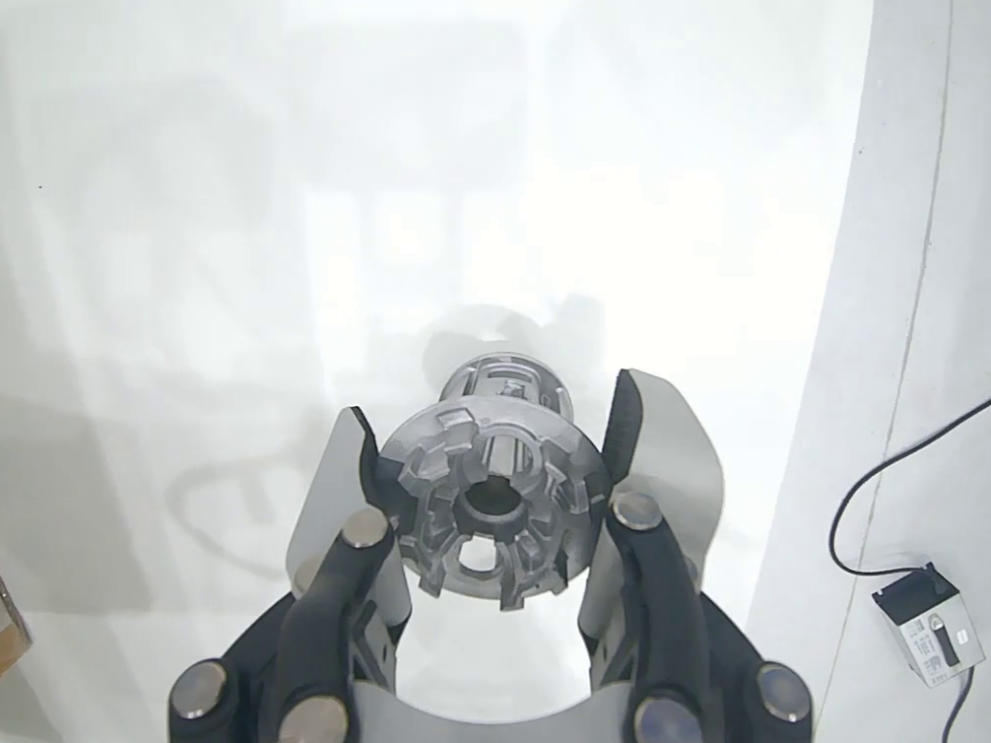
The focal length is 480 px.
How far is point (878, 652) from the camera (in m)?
0.906
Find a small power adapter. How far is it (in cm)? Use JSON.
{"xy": [927, 616], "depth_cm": 81.2}
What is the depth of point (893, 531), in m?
0.823
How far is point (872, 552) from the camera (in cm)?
83.5
